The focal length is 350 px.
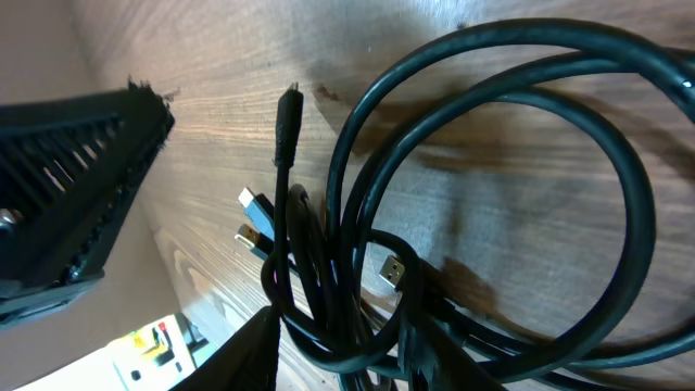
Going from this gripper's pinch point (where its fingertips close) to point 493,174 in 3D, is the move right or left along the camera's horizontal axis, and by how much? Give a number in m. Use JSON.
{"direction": "right", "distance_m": 0.055}

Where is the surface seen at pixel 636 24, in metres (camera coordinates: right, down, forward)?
(0.072, -0.042, 0.086)

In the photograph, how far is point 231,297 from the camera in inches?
17.47

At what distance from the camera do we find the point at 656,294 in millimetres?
103

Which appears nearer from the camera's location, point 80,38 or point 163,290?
point 80,38

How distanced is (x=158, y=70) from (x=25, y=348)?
60.7cm

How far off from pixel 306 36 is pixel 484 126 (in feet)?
0.333

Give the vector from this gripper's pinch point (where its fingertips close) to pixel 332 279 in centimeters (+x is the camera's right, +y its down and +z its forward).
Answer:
(-0.4, -0.1, 4.7)

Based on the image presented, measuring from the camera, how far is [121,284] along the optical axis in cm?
70.3

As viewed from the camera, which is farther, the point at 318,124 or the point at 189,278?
the point at 189,278

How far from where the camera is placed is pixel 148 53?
0.359 meters

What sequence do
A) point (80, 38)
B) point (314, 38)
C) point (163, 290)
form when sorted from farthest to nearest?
point (163, 290) > point (80, 38) > point (314, 38)

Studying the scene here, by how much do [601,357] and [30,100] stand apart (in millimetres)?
782

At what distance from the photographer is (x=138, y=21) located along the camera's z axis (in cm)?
34.7

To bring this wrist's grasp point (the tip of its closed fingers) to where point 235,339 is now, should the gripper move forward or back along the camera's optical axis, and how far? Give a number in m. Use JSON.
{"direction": "back", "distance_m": 0.023}

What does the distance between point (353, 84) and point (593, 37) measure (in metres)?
0.098

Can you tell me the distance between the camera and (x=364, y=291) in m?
0.212

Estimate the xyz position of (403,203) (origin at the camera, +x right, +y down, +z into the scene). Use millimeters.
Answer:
(28, 4, 166)

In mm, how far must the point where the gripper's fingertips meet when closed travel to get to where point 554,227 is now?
79

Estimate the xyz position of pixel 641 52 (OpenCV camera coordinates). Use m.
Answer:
(0.067, -0.032, 0.079)

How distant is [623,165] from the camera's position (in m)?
0.092

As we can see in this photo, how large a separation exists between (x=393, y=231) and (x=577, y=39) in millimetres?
113

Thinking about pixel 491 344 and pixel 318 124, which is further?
pixel 318 124

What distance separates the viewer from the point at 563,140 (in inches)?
4.22

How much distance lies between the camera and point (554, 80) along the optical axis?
10.3 centimetres

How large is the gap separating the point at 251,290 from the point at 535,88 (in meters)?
0.342

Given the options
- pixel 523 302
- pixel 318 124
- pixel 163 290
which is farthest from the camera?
pixel 163 290
